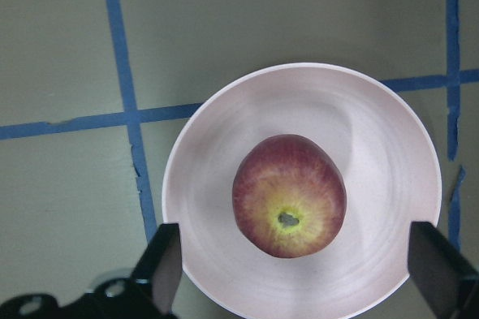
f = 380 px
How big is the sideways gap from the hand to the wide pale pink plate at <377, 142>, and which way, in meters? Right: 0.067 meters.
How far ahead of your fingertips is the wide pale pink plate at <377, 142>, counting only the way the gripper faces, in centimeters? ~12.3 centimeters.
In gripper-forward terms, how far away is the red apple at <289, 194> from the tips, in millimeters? ~57 millimeters.
